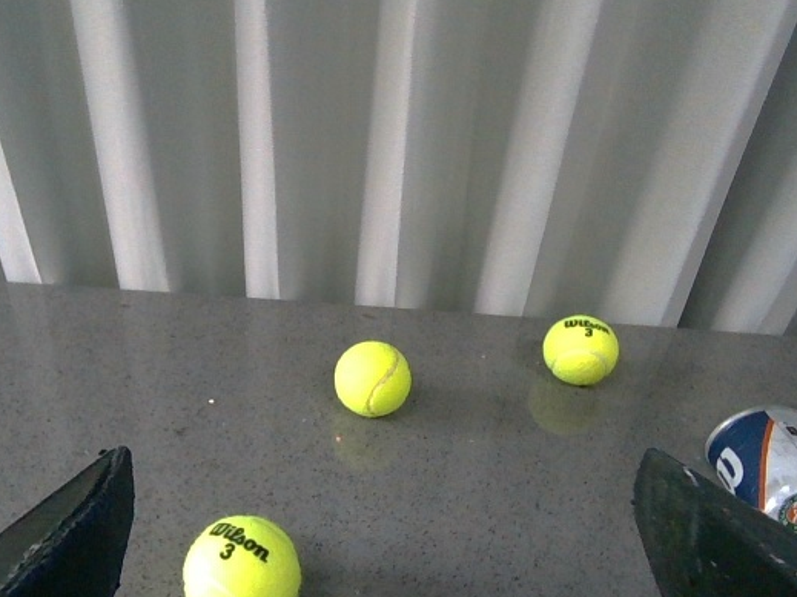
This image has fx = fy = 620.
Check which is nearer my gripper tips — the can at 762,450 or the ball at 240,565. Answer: ball
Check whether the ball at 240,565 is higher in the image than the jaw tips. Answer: no
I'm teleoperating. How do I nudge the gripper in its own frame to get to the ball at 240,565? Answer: left: 0.054 m, then down: 0.204 m, then forward: 0.154 m
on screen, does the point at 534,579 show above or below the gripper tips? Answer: below
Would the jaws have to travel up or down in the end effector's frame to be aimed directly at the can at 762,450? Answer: down
